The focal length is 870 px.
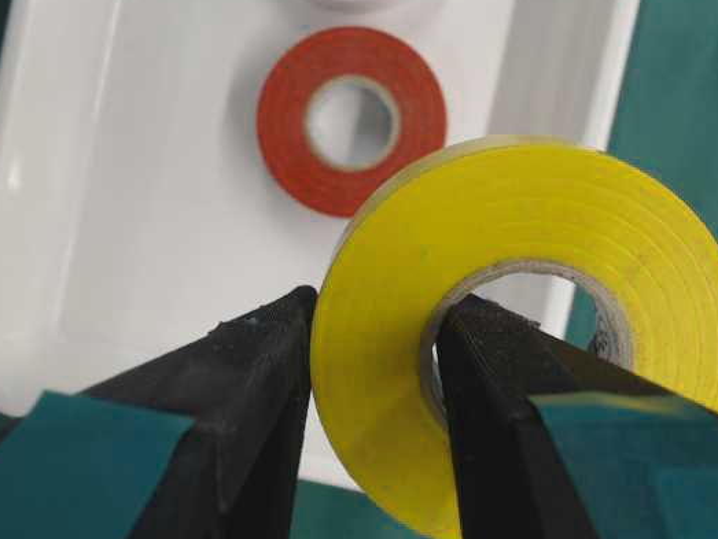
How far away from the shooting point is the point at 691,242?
136 millimetres

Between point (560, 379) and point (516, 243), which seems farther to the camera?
point (516, 243)

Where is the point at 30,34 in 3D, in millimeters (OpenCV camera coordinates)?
(-122, -87, 326)

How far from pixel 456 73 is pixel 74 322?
0.623ft

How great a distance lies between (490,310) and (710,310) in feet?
0.11

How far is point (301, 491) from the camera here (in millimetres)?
368

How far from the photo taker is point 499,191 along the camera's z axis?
0.14 m

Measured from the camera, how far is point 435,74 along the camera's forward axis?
0.36 meters

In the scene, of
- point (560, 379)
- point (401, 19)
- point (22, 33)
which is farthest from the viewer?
point (401, 19)

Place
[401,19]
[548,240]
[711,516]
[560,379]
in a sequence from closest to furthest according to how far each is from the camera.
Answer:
[711,516], [560,379], [548,240], [401,19]

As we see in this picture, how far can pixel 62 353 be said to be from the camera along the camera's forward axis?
36.4 cm

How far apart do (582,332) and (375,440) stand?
0.759ft

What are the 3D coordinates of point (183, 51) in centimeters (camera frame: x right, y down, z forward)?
(-7.2, -9.0, 36.2)

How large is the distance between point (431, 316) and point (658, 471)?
0.06 metres

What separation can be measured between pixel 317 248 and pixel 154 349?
8.1 centimetres

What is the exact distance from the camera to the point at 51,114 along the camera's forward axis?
34.7 centimetres

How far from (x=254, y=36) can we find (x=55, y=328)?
0.15 metres

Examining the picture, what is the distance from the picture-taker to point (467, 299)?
6.03 inches

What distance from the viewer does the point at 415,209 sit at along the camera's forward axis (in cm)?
13.9

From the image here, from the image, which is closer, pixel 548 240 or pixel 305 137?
pixel 548 240

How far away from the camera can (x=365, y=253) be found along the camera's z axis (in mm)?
141

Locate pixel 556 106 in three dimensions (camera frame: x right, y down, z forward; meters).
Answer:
(0.078, -0.064, 0.345)
